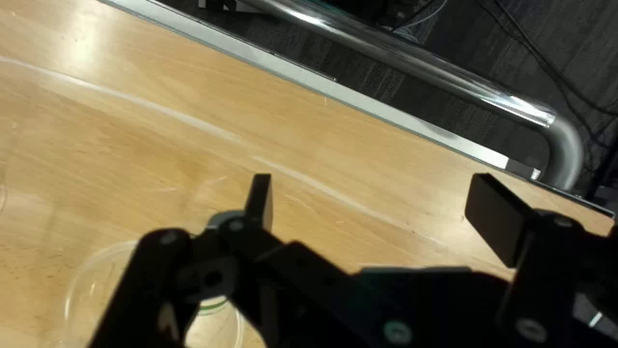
At what distance from the camera does point (533, 319) appear?
Answer: 6.9 cm
Please tell me whether point (248, 79) or point (38, 298) is farther from the camera.
Answer: Point (38, 298)
Point (23, 214) to point (38, 298), how far?
Answer: 7.7 cm
How far off is point (225, 169) from whoever took this picture?
Answer: 27.9 cm
How much distance separates the camera from point (227, 188)?
Answer: 28.2 cm
How far does point (371, 168) lie from the point of view of this shot?
Answer: 28.1 cm
